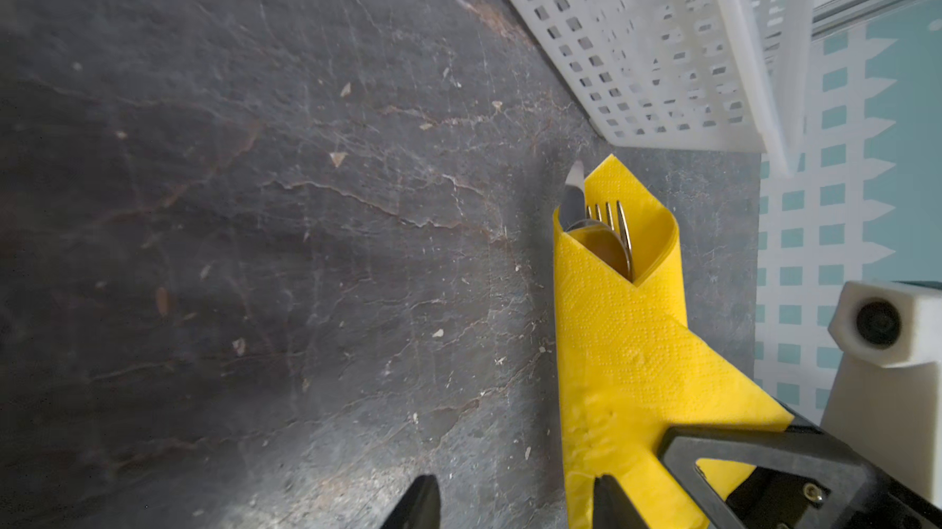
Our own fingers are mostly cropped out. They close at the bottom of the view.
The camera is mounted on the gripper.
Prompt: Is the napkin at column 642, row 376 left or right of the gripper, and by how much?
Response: 60 mm right

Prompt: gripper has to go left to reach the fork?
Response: no

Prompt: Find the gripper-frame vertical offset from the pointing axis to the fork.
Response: 38 mm up

